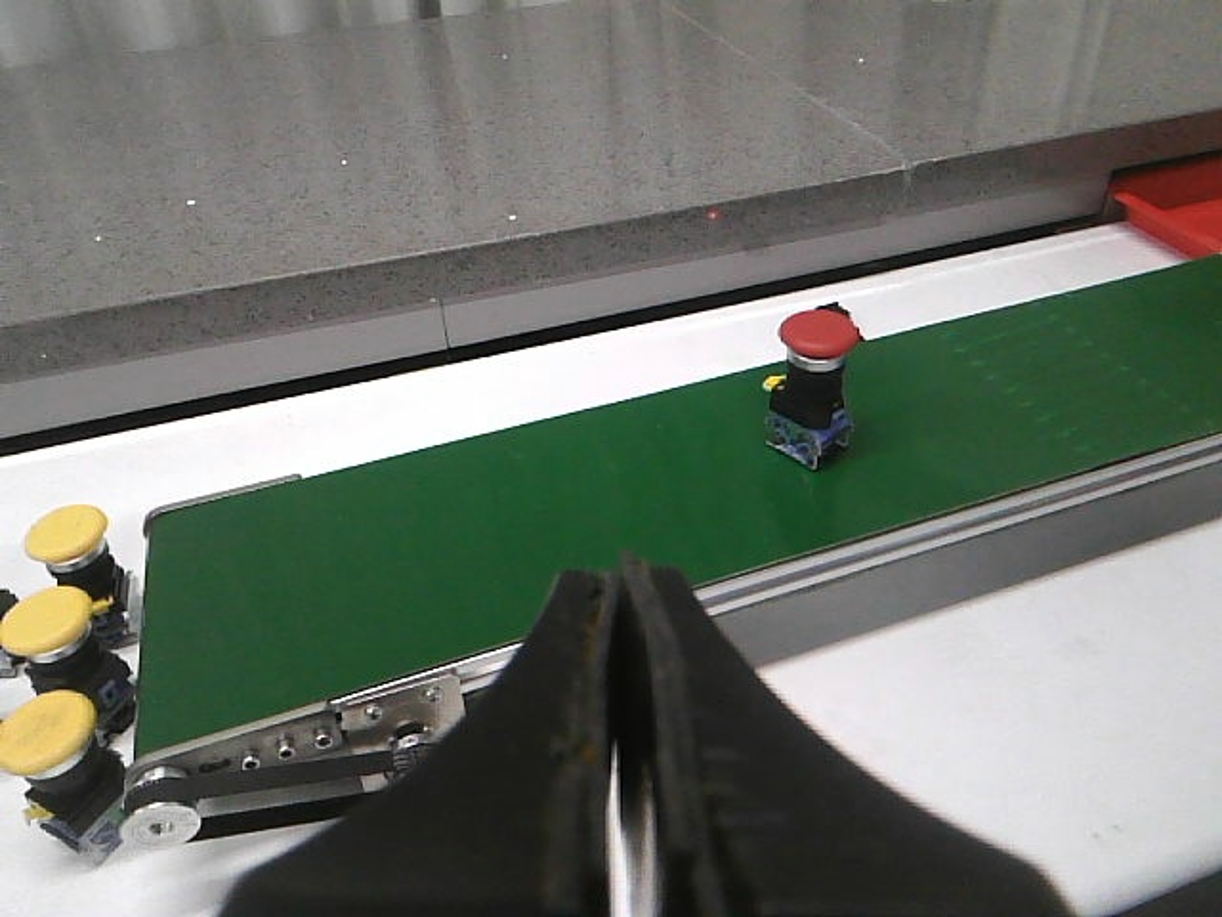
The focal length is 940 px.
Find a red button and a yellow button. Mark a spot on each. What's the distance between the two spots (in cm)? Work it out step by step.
Red button: at (821, 333), depth: about 46.2 cm
Yellow button: at (52, 725), depth: about 38.0 cm
Gap across the image: about 36.6 cm
Depth gap = 46.2 - 38.0 = 8.2 cm
Distance = sqrt(gap across the image^2 + depth gap^2) = sqrt(36.6^2 + 8.2^2) = 37.5 cm
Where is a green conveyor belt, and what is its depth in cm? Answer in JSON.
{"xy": [298, 593], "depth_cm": 43.7}
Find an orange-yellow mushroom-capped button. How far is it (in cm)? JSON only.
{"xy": [44, 621], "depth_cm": 42.3}
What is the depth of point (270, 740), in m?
0.38
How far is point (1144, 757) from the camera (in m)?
0.43
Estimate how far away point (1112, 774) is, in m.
0.42
